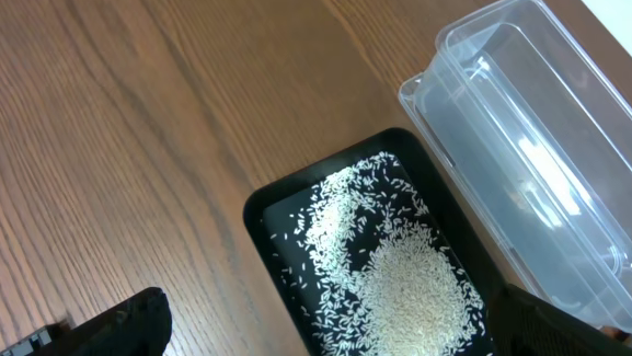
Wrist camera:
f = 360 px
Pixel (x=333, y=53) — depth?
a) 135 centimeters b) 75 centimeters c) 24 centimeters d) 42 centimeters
d
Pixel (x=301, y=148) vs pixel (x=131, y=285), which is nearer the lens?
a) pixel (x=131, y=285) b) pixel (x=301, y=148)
a
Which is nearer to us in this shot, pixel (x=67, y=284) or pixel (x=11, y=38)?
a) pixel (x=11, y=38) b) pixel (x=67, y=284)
b
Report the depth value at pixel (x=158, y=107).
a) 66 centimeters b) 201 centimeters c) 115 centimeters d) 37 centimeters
d
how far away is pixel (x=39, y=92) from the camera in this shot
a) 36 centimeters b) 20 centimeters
a
